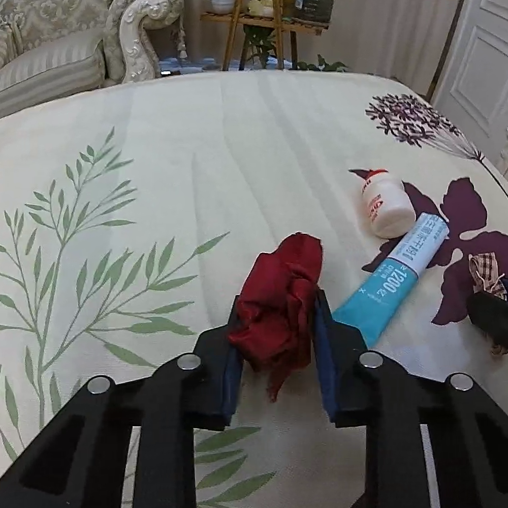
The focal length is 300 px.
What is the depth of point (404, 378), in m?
0.07
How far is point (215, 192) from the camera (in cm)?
16.8
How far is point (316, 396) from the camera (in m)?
0.10
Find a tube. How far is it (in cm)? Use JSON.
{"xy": [371, 306], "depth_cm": 12.1}
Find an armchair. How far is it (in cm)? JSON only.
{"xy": [76, 10], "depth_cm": 97.8}
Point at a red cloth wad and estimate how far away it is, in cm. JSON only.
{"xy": [275, 303], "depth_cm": 10.1}
